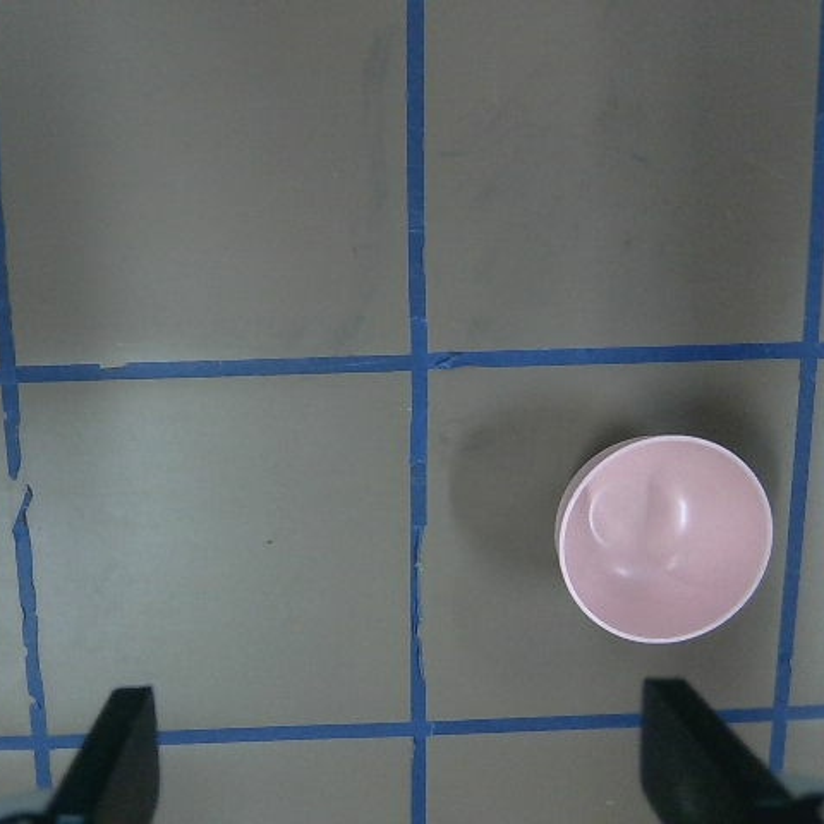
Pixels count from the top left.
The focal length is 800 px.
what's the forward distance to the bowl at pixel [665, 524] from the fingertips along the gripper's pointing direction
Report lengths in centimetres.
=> 32.8 cm
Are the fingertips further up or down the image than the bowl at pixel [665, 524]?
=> down
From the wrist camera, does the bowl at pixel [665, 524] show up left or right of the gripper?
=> right
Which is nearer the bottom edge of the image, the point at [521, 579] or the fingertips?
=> the fingertips
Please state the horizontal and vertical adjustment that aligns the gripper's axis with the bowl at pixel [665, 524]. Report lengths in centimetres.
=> right by 18.8 cm / down by 4.4 cm
